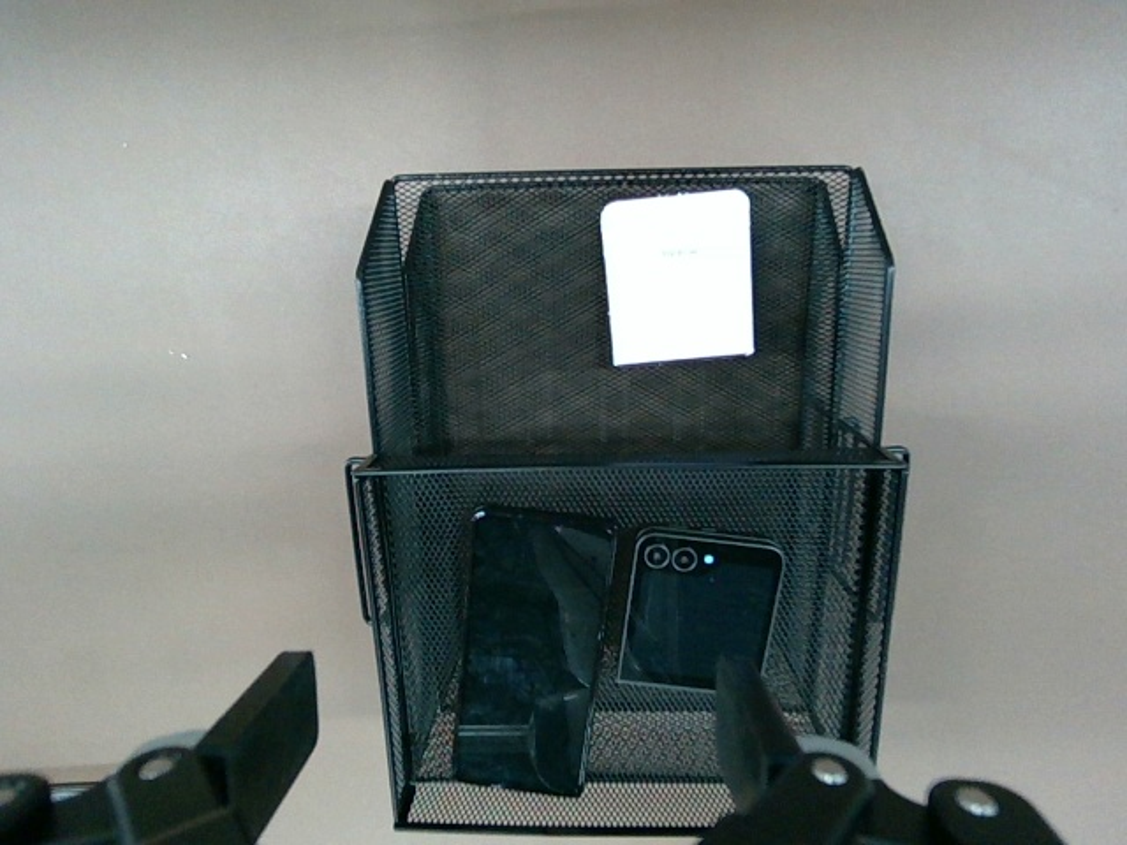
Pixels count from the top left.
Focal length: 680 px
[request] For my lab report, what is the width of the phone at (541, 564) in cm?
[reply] 6.7
